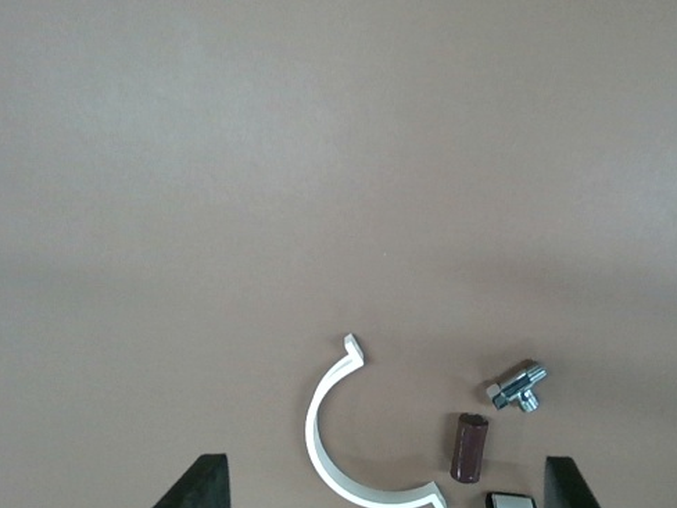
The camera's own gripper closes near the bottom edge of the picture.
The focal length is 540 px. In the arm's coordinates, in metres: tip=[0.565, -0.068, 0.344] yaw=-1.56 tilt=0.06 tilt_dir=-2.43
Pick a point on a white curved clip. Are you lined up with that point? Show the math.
White curved clip: pixel (383, 500)
Going straight down, the gripper lands at: (394, 299)
Error right in the picture: about -0.016 m
Error up in the picture: about -0.200 m
Picture right, in the arm's axes = (cos(yaw), sin(yaw)) = (cos(-1.56), sin(-1.56)) = (0.011, -1.000)
Picture up, in the arm's axes = (-sin(yaw), cos(yaw)) = (1.000, 0.011)
Move = error right * picture right + error up * picture up = -0.016 * (0.011, -1.000) + (-0.200) * (1.000, 0.011) = (-0.200, 0.014) m
New position = tip + move = (0.565, -0.068) + (-0.200, 0.014) = (0.365, -0.054) m
Length of the move = sqrt((-0.200)^2 + 0.014^2) = 0.200 m
Lined up (within 0.02 m)? 0.200 >= 0.02, so no
